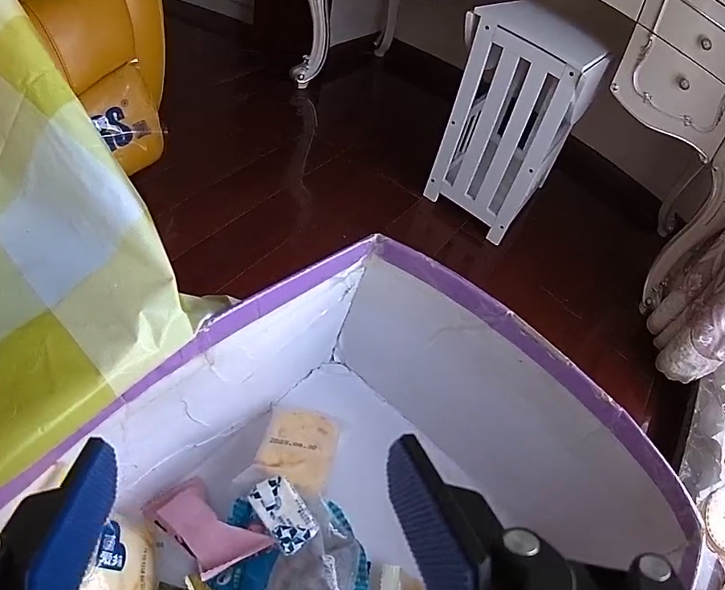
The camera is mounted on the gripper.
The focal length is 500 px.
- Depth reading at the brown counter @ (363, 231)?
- This image doesn't seem to have a brown counter in it.
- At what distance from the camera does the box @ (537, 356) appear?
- Approximately 23.0 centimetres
